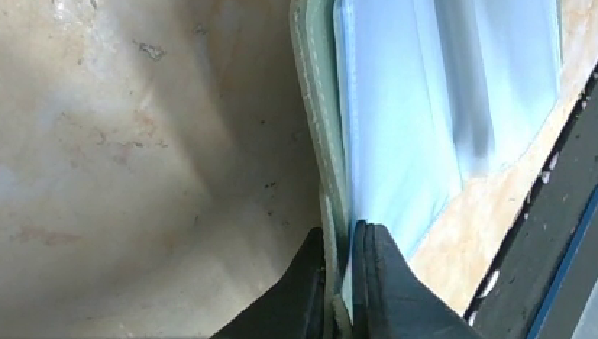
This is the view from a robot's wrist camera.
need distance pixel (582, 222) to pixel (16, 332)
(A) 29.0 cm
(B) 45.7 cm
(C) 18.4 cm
(A)
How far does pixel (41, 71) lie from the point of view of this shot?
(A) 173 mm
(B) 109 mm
(B)
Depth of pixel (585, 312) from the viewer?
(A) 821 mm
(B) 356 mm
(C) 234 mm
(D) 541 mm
(B)
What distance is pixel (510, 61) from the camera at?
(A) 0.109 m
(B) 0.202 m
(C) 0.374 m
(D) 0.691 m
(B)
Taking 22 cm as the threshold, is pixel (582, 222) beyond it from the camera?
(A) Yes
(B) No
(A)
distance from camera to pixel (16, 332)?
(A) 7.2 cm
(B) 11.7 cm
(B)
